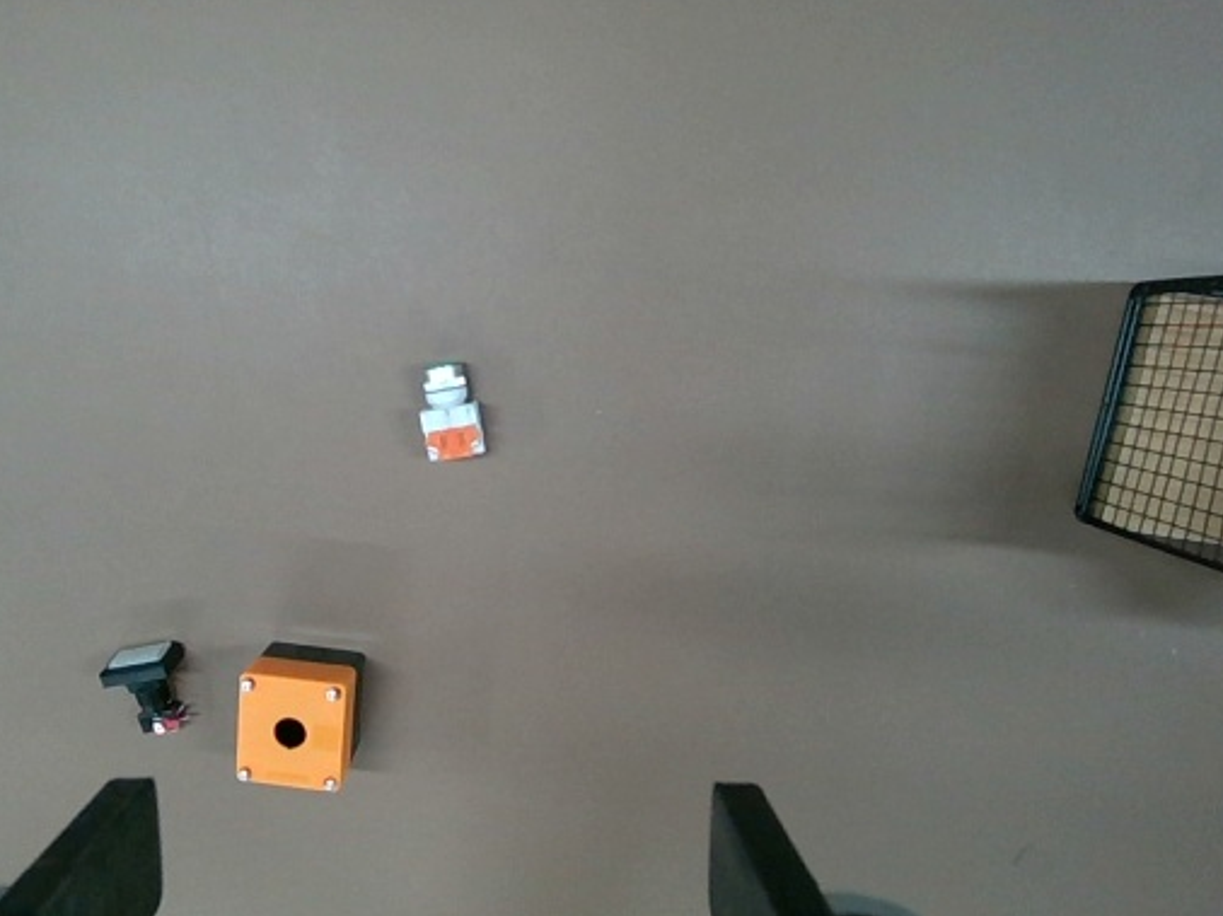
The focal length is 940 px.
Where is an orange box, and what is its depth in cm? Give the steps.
Pixel: (300, 690)
Edges: (239, 710), (359, 722)
Size in pixels = √((359 - 239)² + (722 - 710)²) = 121 px
Real size ≈ 8.0 cm
Depth = focal length · real size / size in pixels = 940 · 8.0 / 121 = 62.1 cm
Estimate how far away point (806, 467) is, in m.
0.629
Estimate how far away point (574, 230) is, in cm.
61.4
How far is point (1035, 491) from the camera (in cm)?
62.0
